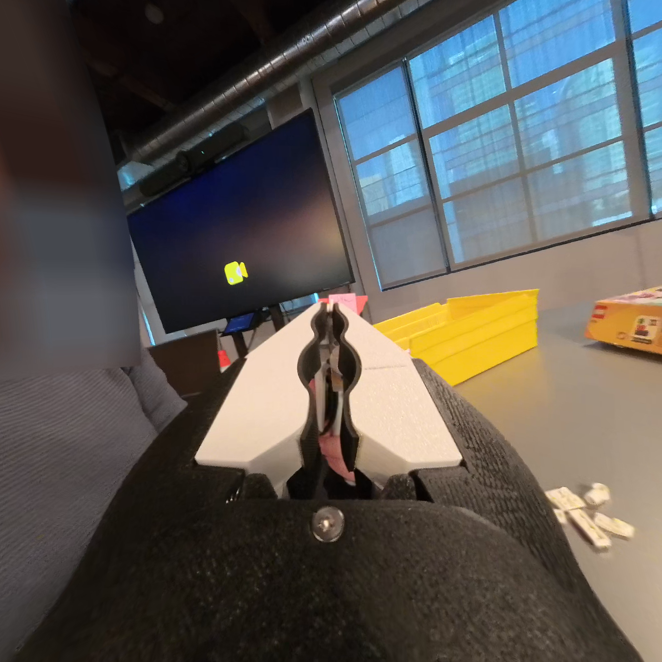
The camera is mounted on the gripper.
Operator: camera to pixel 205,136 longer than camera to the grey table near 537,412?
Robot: yes
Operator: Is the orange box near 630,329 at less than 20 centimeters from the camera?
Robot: no
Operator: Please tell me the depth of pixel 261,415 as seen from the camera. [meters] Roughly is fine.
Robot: Pixel 261,415 has a depth from the camera of 0.08 meters.
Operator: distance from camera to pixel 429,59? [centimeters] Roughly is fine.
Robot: The depth of pixel 429,59 is 256 centimeters.
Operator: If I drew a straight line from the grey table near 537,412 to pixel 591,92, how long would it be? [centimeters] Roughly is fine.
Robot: The straight-line distance between the grey table near 537,412 and pixel 591,92 is 339 centimeters.
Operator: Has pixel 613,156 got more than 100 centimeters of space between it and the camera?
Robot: yes
